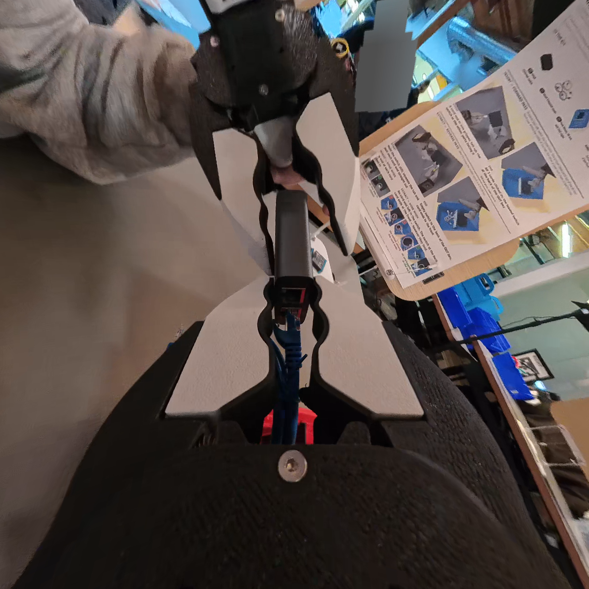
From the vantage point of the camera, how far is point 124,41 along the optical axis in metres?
0.209

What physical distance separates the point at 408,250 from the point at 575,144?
0.968ft

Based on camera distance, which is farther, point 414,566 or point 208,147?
point 208,147

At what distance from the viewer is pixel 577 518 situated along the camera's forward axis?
1266mm

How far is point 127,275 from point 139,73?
0.189m

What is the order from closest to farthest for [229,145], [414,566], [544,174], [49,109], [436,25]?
[414,566]
[229,145]
[49,109]
[544,174]
[436,25]

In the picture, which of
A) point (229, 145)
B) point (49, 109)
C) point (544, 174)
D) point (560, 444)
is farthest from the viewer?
point (560, 444)

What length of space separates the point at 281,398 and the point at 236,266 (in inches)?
12.93

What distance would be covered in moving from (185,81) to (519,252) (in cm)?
515.8

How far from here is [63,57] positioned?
20.7 centimetres

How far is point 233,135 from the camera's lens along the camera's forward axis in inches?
5.88

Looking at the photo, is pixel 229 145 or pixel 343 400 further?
pixel 229 145

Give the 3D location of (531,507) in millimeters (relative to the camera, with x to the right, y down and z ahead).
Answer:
(1046, 941, 1091)

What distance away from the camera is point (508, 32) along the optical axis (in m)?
4.046

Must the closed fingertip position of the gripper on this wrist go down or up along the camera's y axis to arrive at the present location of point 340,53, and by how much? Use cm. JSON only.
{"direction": "up", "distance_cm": 142.5}

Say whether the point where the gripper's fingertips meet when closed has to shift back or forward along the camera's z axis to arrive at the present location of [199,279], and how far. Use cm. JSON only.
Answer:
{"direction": "forward", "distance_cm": 20.7}

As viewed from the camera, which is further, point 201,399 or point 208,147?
point 208,147

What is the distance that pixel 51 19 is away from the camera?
197mm

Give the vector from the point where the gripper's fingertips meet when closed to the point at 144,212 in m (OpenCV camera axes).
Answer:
(-0.198, -0.101, 0.184)

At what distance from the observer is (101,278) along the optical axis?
259 mm

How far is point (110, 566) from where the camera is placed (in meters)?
0.038

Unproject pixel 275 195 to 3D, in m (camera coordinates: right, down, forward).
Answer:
(-0.048, -0.245, 0.610)

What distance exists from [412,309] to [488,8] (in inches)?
223.28

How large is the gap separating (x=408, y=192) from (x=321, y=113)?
1.344 feet

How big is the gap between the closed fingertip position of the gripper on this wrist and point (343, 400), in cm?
8.7

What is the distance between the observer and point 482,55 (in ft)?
14.285

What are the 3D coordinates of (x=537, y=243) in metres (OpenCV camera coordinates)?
(3.687, -0.778, 3.743)
